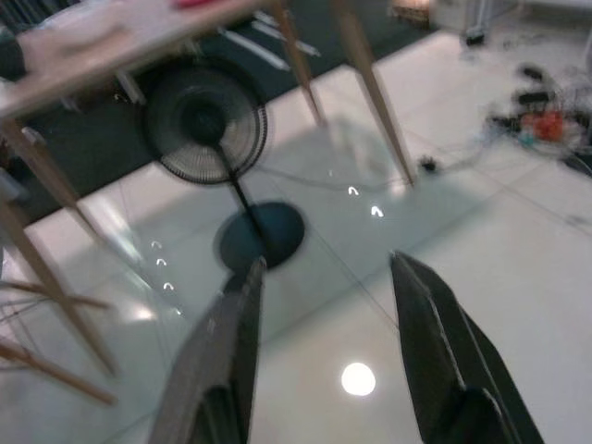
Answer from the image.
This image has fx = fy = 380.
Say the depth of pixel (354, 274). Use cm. 110.2 centimeters
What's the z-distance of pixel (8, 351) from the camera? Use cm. 89.4 centimeters
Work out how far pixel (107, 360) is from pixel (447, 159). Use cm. 125.5 centimeters
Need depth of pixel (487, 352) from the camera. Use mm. 73 millimeters
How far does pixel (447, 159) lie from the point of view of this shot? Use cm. 130.4 centimeters
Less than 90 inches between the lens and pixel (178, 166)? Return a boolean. true
